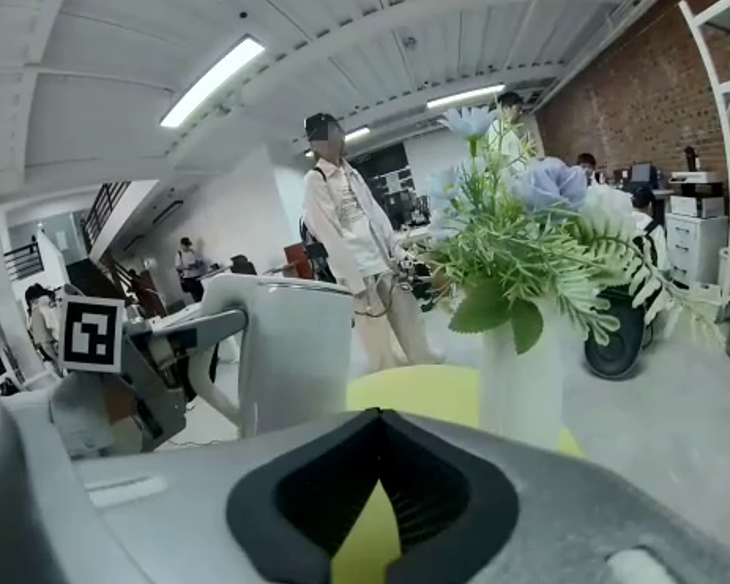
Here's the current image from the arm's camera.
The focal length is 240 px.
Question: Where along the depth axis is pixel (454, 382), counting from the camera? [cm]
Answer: Estimated at 40.0 centimeters.

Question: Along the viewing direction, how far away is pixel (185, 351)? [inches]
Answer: 8.6 inches from the camera.

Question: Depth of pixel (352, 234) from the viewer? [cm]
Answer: It's 116.5 centimeters away.

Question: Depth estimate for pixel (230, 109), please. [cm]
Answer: The camera is 185.6 centimeters from pixel (230, 109).

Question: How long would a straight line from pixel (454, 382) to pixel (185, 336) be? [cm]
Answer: About 41.3 centimeters apart.

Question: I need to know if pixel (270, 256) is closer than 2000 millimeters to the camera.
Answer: No.

